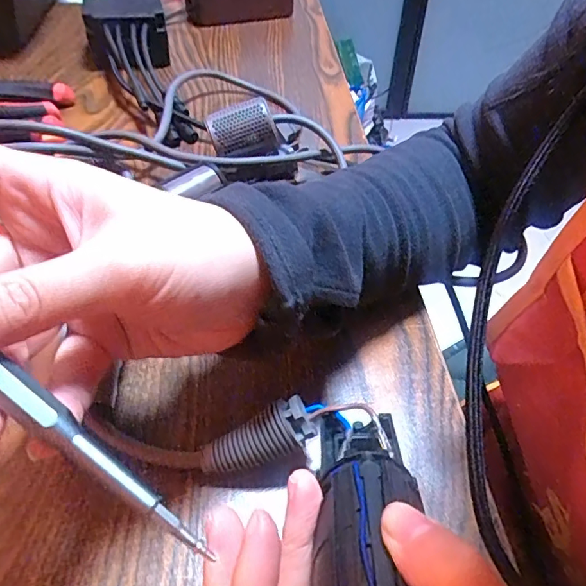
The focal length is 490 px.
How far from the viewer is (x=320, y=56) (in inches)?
21.33

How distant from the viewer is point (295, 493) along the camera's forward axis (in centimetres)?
15.0

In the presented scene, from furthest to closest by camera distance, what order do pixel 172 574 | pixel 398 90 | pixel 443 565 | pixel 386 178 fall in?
pixel 398 90
pixel 386 178
pixel 172 574
pixel 443 565

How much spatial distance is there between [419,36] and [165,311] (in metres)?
1.770

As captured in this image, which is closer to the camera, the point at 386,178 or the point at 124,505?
the point at 124,505

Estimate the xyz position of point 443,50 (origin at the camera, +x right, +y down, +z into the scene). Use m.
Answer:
(0.550, -0.882, 1.757)

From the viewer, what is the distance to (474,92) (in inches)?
76.60

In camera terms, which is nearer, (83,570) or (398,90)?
(83,570)

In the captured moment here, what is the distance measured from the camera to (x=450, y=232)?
27.1 centimetres

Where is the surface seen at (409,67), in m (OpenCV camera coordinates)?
(0.400, -0.768, 1.655)

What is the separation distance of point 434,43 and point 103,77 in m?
1.558

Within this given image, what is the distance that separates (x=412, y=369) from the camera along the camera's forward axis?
26.0 centimetres

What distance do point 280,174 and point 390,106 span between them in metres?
1.428

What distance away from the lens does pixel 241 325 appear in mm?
188

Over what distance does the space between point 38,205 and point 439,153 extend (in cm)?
21.4

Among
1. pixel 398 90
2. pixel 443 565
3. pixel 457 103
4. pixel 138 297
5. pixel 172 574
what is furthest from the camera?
pixel 457 103

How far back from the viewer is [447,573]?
109 millimetres

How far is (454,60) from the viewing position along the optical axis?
1829 millimetres

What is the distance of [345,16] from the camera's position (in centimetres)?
138.0

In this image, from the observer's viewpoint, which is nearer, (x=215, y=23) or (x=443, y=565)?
(x=443, y=565)

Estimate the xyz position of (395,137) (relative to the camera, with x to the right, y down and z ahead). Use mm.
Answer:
(369, -557, 1738)

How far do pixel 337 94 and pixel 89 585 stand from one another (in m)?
0.435

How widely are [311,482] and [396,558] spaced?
0.126 feet
